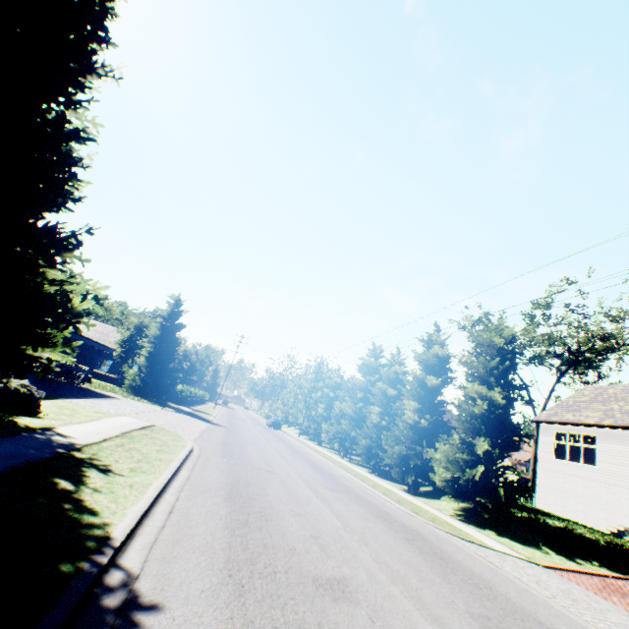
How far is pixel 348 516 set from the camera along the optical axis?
9.01 m

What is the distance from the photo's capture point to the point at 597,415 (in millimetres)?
21297

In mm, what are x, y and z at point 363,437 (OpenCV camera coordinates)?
(4027, 10209, 26031)

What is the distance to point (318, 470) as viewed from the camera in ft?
55.6

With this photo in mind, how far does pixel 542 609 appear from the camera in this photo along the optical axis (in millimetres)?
6438

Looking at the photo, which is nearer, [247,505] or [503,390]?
[247,505]

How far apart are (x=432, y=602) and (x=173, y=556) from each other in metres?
4.25

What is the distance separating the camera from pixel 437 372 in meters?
22.1

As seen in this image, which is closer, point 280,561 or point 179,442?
point 280,561

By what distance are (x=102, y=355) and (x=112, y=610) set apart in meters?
57.2

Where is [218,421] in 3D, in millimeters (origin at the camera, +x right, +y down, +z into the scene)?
(-8707, 9690, 28578)

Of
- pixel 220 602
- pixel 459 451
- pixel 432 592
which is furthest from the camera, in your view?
pixel 459 451

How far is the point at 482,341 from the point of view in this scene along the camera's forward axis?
1786 centimetres

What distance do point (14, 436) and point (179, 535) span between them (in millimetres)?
4531

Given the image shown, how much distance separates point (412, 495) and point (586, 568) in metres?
7.79

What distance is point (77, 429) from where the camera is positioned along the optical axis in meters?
8.66

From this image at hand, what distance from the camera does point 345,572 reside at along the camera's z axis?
5.28m

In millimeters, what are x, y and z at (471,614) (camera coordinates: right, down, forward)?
(2590, 4960, 5195)

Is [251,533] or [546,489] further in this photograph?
[546,489]

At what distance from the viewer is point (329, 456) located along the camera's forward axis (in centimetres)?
2705

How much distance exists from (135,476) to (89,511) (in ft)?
7.12

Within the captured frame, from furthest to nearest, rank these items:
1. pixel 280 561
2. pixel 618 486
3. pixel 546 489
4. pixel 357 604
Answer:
pixel 546 489, pixel 618 486, pixel 280 561, pixel 357 604

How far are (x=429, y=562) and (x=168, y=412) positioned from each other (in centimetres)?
1946
